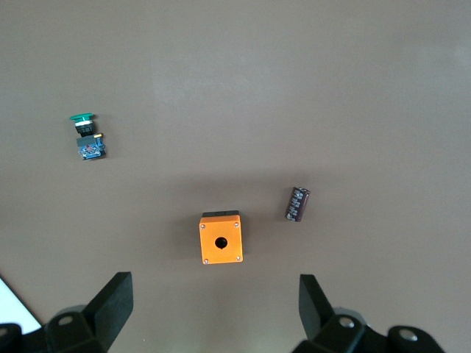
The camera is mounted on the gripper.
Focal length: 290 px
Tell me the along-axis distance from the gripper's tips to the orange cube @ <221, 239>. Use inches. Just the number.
13.7
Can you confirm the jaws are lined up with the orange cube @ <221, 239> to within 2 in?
no
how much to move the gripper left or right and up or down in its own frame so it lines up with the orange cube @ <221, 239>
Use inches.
left 0.6 and down 3.7
